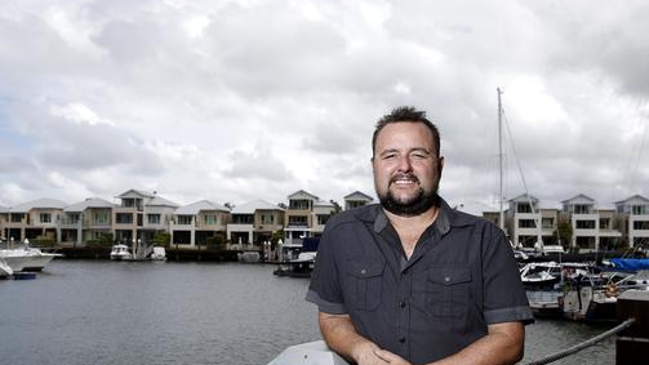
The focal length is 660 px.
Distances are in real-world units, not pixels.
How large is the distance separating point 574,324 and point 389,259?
2916 cm

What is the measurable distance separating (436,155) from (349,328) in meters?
0.75

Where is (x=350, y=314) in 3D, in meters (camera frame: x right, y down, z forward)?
(0.09, 0.48, 2.36)

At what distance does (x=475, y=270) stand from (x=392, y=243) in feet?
1.00

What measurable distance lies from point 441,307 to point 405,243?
0.30 m

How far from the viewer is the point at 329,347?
7.22 feet

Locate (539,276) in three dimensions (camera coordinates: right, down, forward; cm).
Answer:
(1274, 558, 3886)

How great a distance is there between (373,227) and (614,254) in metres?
81.4

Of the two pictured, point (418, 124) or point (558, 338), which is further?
point (558, 338)

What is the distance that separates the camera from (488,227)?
2387mm

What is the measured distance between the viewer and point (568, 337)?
2556 centimetres

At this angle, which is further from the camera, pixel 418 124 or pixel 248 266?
pixel 248 266

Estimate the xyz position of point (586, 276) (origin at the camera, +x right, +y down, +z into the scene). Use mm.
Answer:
(15338, 5525, 38521)

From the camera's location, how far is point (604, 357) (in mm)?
21665

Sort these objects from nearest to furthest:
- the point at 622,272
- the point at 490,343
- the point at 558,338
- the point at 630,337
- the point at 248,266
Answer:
the point at 490,343 < the point at 630,337 < the point at 558,338 < the point at 622,272 < the point at 248,266

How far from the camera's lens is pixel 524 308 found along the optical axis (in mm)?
2246

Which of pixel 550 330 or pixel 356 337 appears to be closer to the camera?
pixel 356 337

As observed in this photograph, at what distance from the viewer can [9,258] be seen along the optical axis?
55496 mm

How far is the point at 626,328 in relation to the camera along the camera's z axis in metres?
4.32

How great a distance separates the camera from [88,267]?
228 feet

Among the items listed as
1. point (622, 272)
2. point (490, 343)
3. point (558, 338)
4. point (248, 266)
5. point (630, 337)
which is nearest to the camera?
point (490, 343)

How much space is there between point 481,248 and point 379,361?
549mm

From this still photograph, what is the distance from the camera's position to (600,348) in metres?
23.2
